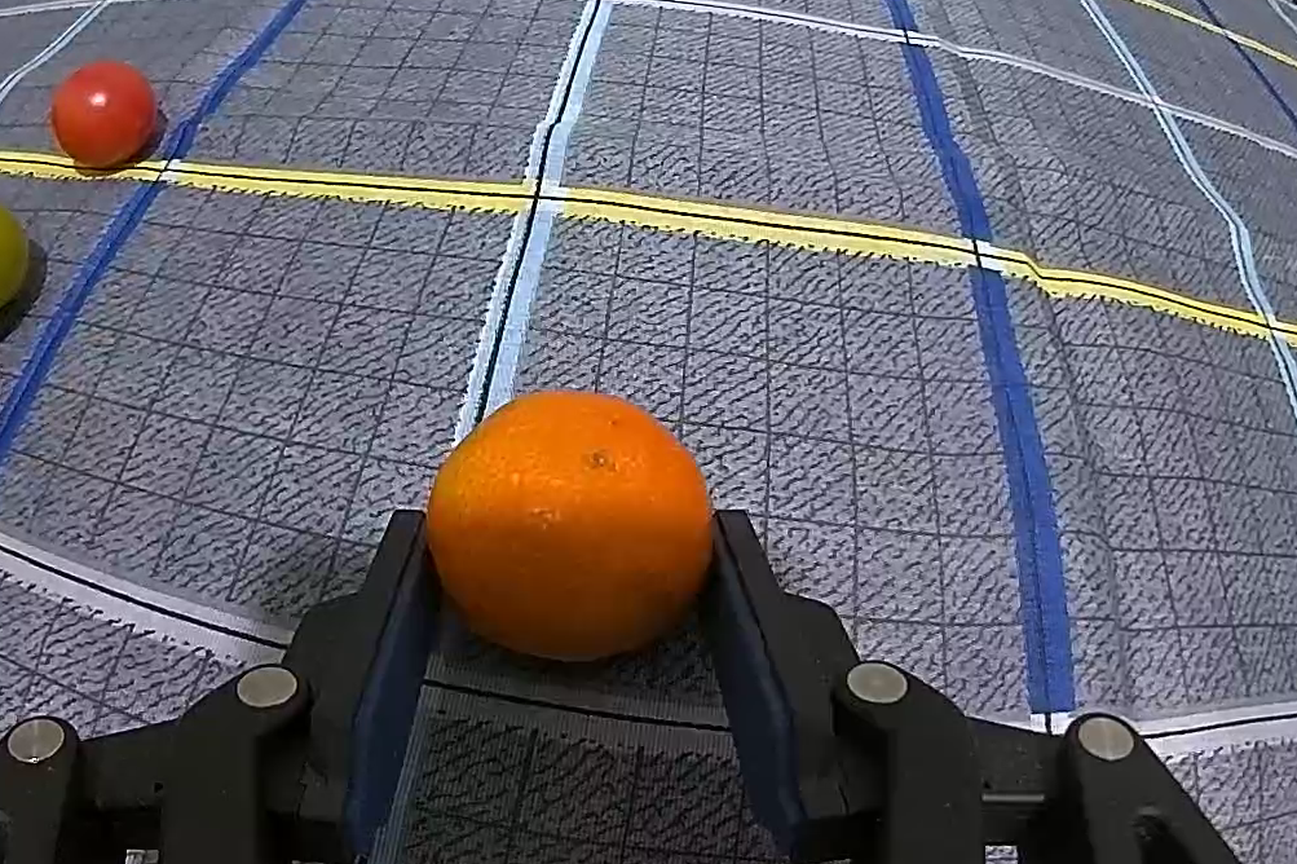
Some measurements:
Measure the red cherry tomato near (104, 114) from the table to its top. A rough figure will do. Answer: 26 millimetres
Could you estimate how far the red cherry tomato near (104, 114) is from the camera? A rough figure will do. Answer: 180 millimetres
